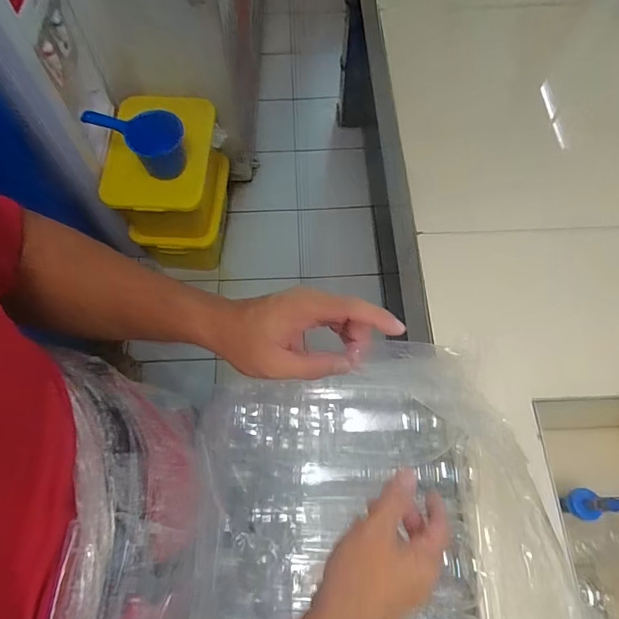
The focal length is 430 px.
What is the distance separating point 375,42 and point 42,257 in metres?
0.993

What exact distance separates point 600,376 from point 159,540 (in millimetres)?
779

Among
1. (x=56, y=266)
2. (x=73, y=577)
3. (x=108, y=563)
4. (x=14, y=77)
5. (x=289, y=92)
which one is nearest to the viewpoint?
(x=73, y=577)

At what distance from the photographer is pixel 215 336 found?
0.350 m

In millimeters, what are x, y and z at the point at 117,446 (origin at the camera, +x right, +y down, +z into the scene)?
(-146, 104, 323)

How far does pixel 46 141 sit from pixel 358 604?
1208 mm

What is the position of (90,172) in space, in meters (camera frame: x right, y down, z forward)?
(-0.607, -0.380, 1.179)

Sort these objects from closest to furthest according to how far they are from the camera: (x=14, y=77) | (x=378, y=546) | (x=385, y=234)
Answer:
(x=378, y=546)
(x=14, y=77)
(x=385, y=234)

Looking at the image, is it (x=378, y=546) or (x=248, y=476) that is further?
(x=248, y=476)

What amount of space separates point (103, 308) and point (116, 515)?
0.175 metres

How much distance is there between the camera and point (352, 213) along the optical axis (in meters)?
1.702

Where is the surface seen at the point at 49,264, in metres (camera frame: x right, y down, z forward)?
(-0.232, -0.040, 0.380)

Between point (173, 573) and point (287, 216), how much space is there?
1507 mm

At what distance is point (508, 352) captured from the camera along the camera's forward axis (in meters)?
0.854

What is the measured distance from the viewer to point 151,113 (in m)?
1.129

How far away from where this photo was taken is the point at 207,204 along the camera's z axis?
136.8cm

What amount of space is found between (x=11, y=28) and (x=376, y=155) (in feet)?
4.269

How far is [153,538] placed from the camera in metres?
0.324

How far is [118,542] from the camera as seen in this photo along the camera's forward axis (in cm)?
29.9

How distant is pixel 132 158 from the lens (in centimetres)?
119.8

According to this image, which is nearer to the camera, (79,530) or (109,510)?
(79,530)

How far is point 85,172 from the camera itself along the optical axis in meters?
1.166

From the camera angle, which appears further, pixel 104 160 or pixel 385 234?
pixel 385 234
